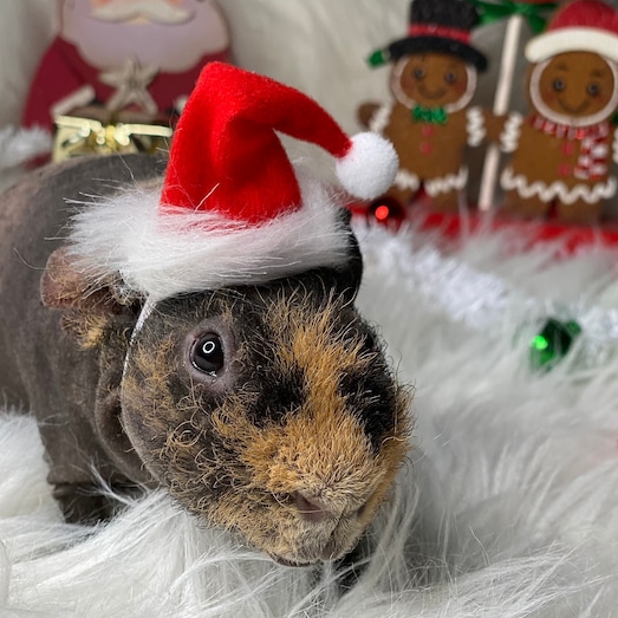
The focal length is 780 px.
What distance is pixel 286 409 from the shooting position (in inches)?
9.1

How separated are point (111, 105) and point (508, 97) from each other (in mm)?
337

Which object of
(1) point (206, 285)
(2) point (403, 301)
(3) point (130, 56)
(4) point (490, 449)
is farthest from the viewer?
(3) point (130, 56)

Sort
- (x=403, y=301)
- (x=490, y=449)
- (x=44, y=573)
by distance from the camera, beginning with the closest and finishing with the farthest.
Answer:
(x=44, y=573) < (x=490, y=449) < (x=403, y=301)

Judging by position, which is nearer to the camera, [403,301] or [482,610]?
[482,610]

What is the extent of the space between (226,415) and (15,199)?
8.1 inches

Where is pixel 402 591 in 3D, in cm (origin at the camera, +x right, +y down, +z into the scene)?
(4, 11, 30)

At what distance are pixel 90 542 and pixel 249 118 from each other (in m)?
0.18

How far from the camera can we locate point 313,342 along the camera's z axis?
242 mm

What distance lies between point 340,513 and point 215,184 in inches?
4.4

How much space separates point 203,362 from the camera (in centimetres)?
24

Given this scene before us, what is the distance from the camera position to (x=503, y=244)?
64 cm

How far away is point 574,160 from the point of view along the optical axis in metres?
0.64

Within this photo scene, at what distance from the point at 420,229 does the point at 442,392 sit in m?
0.23

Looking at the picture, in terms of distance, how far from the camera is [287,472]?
225mm

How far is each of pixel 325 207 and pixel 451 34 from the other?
1.35ft

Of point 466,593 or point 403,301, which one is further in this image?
point 403,301

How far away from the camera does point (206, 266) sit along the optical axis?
25cm

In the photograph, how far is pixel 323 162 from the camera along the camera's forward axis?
307 mm

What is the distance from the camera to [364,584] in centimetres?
30

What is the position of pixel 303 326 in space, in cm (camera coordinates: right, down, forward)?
(0, 1, 24)

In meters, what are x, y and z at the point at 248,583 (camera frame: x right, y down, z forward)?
(-0.02, 0.10, 0.30)

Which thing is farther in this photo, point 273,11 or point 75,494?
point 273,11
